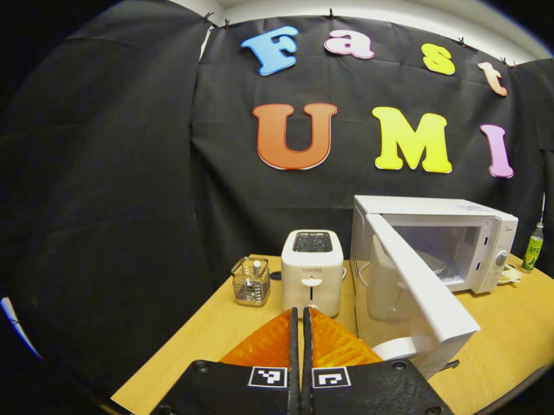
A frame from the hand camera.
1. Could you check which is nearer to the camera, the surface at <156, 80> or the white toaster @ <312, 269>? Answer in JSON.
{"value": "white toaster @ <312, 269>"}
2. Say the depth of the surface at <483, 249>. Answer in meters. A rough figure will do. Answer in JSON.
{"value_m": 0.33}
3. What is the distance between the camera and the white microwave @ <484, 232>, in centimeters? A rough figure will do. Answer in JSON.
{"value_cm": 32}
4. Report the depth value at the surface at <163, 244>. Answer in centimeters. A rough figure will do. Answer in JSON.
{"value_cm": 65}
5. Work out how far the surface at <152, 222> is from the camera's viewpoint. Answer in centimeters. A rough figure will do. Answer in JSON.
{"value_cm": 62}
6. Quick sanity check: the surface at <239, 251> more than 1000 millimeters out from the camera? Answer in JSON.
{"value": false}
